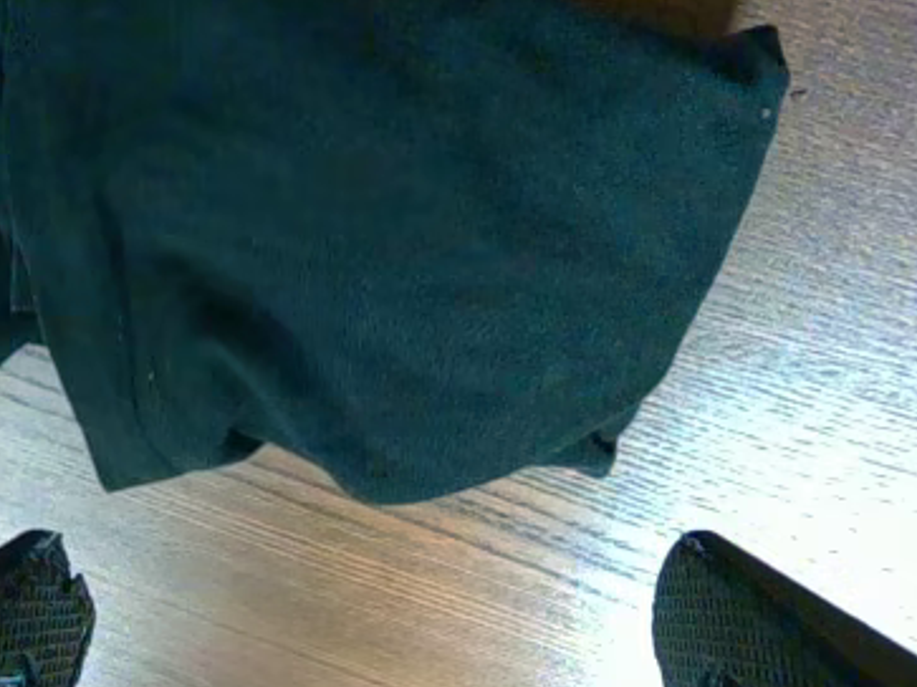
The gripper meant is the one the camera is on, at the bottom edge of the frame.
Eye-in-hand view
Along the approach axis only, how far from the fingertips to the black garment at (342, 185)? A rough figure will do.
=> About 10 centimeters along the axis.
